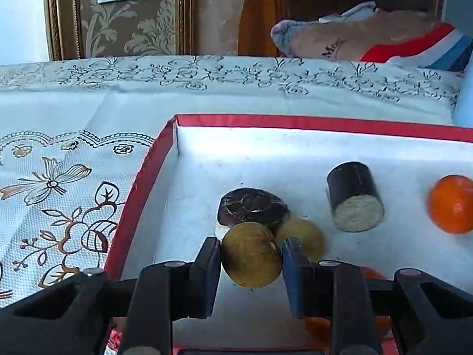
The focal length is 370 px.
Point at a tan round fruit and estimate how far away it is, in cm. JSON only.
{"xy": [250, 253], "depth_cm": 14.5}
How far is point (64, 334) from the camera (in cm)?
6.0
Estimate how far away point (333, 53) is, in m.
0.97
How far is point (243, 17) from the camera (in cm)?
115.0
